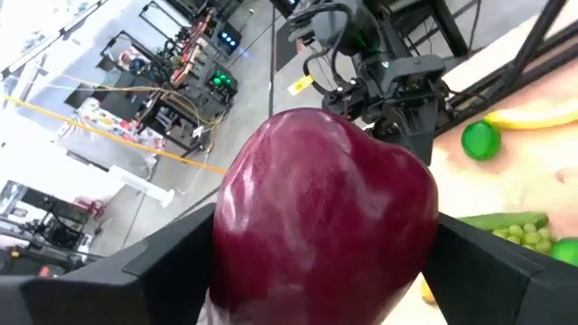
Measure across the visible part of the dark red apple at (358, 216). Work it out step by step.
Actual span ≈ 6.3 cm
Edge pixels: (214, 216), (437, 216)
Span in pixels = 437 − 214 = 223 px
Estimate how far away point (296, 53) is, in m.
3.743
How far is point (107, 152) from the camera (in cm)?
485.4
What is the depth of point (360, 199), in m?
0.072
